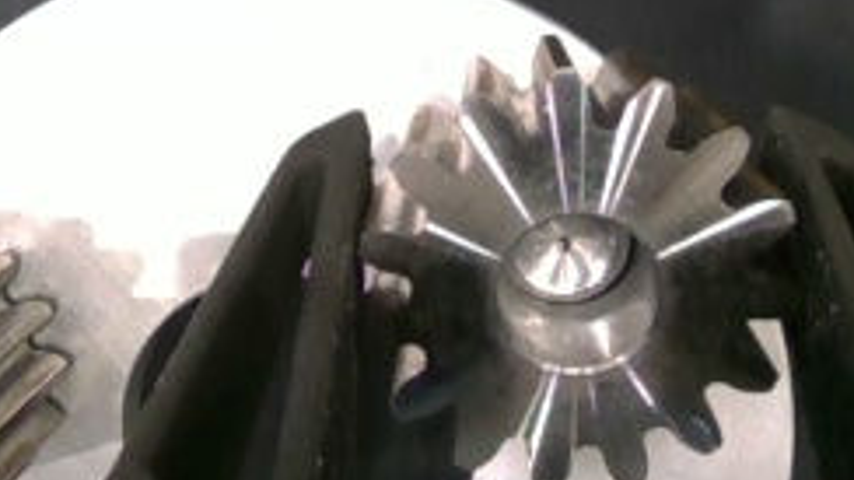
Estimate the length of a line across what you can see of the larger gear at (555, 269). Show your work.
True size ≈ 3.7 cm
Opposite edges: (378, 203), (758, 345)
Size in the image = √((758 - 378)² + (345 - 203)²) = 406 px
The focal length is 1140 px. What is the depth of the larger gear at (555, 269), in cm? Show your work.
Distance from the camera = focal length · true size / size in the image = 1140 · 3.7 / 406 = 10.4 cm
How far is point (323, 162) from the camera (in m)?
0.110
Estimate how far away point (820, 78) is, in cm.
14.7
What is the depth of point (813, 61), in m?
0.147
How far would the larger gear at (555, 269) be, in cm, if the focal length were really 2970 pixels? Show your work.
Distance from the camera = focal length · true size / size in the image = 2970 · 3.7 / 406 = 27.1 cm
